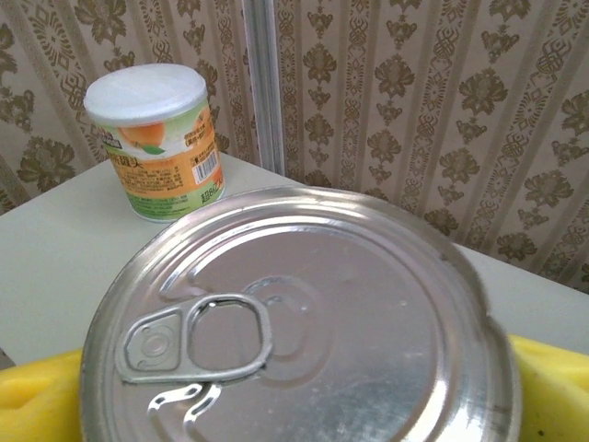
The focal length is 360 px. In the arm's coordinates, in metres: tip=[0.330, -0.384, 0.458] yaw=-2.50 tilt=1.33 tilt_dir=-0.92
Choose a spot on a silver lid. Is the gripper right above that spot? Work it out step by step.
Silver lid: pixel (294, 322)
Spot straight below the gripper: (304, 352)
Offset right in the picture ≈ -0.001 m
Offset up in the picture ≈ -0.007 m (measured parallel to the ground, though from here the point appears above the landing spot)
Picture right, in the arm's axes = (cos(yaw), sin(yaw)) = (cos(-2.50), sin(-2.50)) = (-0.801, -0.598)
Picture up, in the arm's axes = (-sin(yaw), cos(yaw)) = (0.598, -0.801)
Move = offset right × picture right + offset up × picture up = -0.001 × (-0.801, -0.598) + (-0.007) × (0.598, -0.801) = (-0.003, 0.006) m
Target = tip + move = (0.330, -0.384) + (-0.003, 0.006) = (0.327, -0.378) m
Distance to move = √((-0.003)² + 0.006²) = 0.007 m
Lined up (within 0.02 m)? 0.007 < 0.02, so yes
